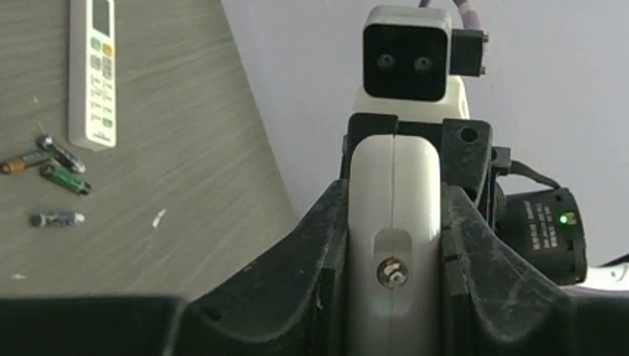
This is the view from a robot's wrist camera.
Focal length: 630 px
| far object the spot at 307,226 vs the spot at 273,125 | the spot at 273,125 |
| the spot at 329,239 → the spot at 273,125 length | 813 millimeters |
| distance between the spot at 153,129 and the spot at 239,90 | 209 millimeters |
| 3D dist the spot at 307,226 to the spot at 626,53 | 774 millimeters |
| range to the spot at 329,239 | 102 millimeters |
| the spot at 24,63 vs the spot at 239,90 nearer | the spot at 24,63 |
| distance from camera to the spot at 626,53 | 752 millimeters |
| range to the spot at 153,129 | 660 millimeters |
